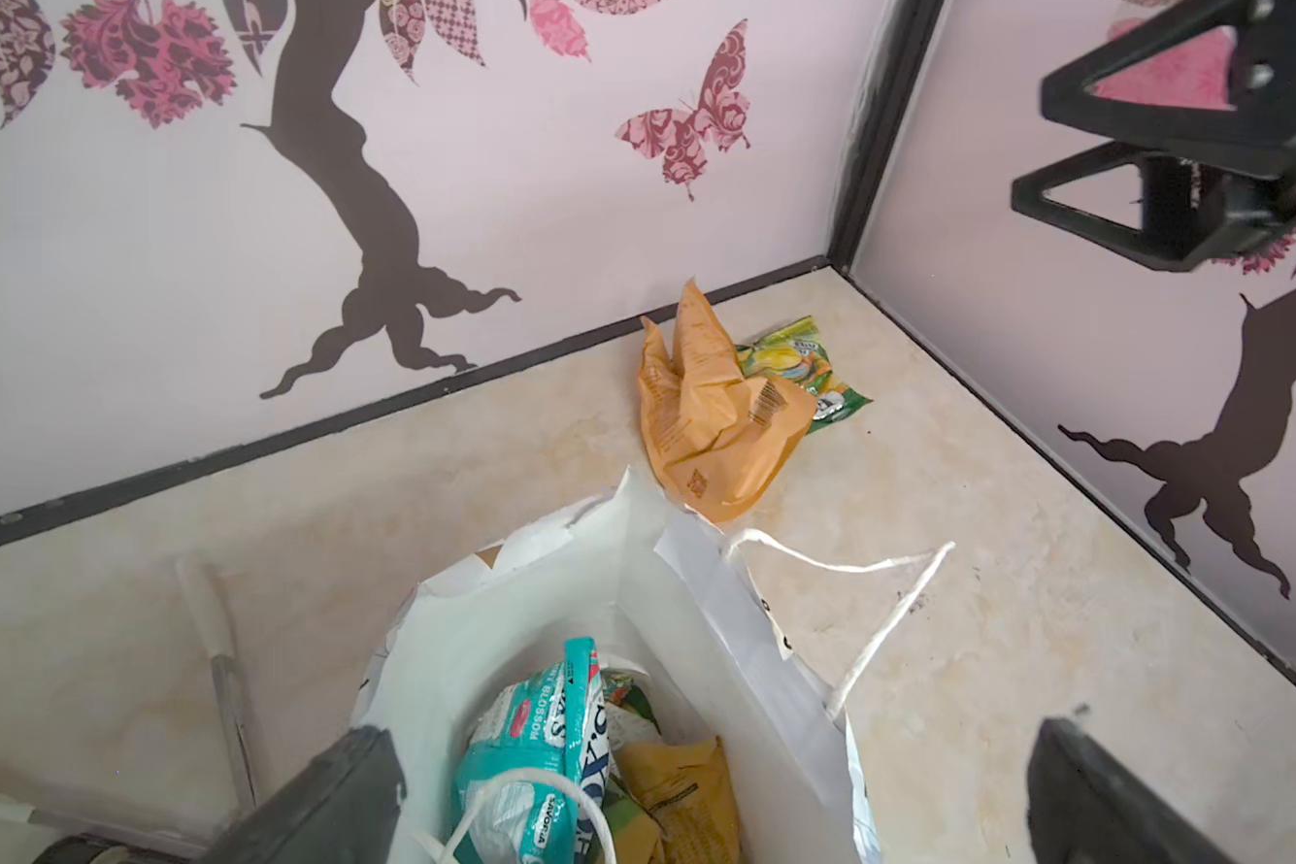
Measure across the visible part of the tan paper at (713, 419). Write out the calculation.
Real size ≈ 18.4 cm
Edges: (643, 351), (773, 477)
Size in pixels = √((773 - 643)² + (477 - 351)²) = 181 px
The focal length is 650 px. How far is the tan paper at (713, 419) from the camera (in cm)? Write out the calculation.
Distance from the camera = focal length · real size / size in pixels = 650 · 18.4 / 181 = 66.1 cm
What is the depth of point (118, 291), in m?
0.492
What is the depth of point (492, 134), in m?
0.592
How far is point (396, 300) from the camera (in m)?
0.633
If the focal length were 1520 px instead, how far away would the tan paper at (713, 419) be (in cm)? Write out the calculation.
Distance from the camera = focal length · real size / size in pixels = 1520 · 18.4 / 181 = 154.5 cm
